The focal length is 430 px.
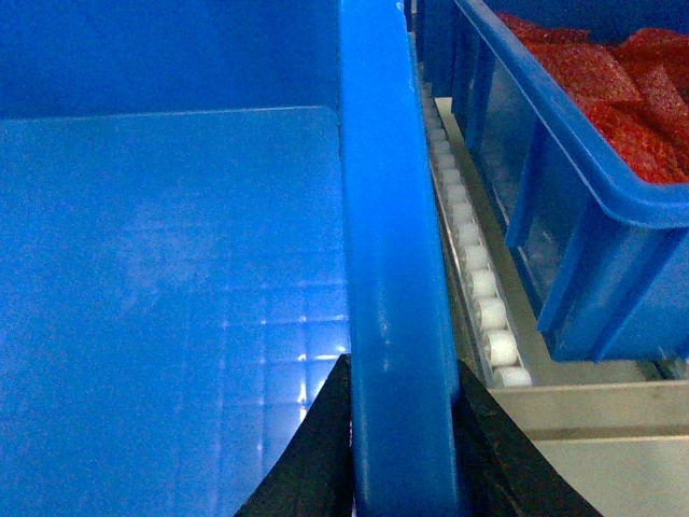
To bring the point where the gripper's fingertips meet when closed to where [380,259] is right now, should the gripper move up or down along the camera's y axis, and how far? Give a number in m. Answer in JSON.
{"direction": "up", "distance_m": 0.024}

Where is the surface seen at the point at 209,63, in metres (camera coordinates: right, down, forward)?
(-0.086, -0.123, 0.259)

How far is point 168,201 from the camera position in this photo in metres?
0.269

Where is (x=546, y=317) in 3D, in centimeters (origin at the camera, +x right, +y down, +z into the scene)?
(15.1, 3.9, 33.5)

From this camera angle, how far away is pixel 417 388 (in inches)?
2.79

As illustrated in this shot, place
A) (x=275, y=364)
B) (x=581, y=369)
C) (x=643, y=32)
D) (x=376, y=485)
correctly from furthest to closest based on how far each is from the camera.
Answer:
(x=643, y=32) > (x=581, y=369) > (x=275, y=364) > (x=376, y=485)

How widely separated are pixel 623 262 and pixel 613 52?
410mm

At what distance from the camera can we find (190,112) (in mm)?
288

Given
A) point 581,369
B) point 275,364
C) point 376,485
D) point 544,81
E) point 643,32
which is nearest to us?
point 376,485

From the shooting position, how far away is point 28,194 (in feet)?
0.882

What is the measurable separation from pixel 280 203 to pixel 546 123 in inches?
6.78

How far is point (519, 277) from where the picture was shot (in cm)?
39.7

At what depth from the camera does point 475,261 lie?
43.7 centimetres

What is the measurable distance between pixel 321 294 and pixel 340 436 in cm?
17.5

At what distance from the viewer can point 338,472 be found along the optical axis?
0.223 ft

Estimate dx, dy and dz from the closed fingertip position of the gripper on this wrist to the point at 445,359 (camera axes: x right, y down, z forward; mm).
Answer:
(7, -7, -29)

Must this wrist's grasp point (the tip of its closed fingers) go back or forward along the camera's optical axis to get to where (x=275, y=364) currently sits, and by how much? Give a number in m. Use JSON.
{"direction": "forward", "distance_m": 0.128}

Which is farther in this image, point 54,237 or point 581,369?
point 581,369

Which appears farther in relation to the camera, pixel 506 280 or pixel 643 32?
pixel 643 32

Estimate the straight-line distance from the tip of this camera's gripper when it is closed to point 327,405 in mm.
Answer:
26

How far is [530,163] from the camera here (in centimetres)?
32.6

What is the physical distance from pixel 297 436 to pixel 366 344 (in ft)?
0.063

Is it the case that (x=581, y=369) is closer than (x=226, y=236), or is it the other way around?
(x=226, y=236)

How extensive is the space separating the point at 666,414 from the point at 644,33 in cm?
48.6

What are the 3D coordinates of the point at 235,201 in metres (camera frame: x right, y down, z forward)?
(-0.073, -0.041, 0.269)

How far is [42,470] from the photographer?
0.208 meters
